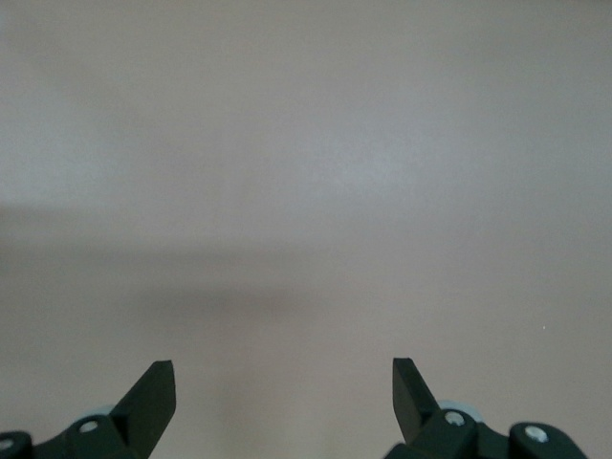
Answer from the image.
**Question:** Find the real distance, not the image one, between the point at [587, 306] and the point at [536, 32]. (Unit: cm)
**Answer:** about 47.4 centimeters

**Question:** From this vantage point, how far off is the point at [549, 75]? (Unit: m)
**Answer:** about 0.608 meters

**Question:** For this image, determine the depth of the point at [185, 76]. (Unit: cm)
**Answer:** about 62.3 centimeters

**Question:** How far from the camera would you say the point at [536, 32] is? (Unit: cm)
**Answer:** about 60.2 centimeters

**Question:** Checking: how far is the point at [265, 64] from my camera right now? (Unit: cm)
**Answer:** about 61.9 centimeters

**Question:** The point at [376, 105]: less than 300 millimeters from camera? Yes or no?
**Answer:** no

